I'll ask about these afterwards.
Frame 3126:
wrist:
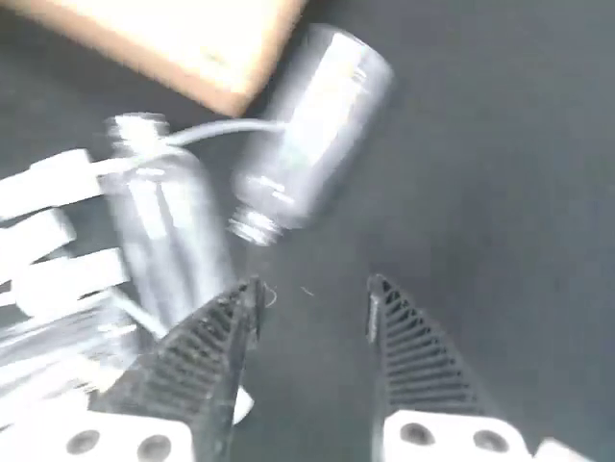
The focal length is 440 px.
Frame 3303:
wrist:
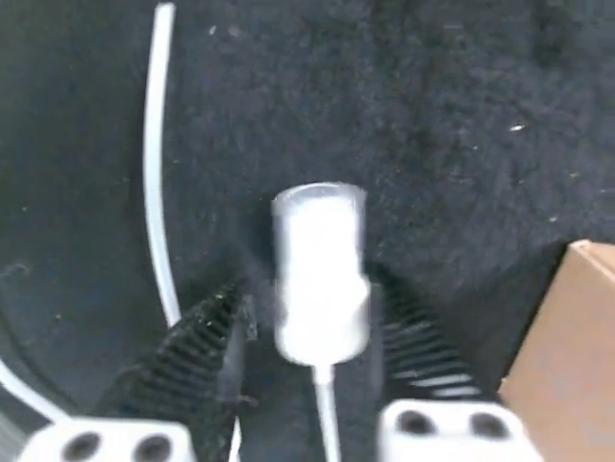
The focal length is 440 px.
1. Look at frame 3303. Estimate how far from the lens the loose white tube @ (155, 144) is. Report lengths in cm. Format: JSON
{"estimate_cm": 10.9}
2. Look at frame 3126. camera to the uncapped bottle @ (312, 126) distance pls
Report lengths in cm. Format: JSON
{"estimate_cm": 22.2}
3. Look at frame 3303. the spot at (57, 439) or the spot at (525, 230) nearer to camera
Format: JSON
{"estimate": "spot at (57, 439)"}
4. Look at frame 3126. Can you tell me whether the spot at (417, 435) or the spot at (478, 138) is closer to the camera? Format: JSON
{"estimate": "spot at (417, 435)"}
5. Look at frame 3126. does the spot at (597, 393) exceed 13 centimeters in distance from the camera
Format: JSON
{"estimate": true}
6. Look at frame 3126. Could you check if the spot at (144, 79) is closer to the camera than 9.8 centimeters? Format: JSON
{"estimate": false}
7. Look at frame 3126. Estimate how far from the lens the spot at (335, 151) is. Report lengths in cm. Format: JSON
{"estimate_cm": 23.7}
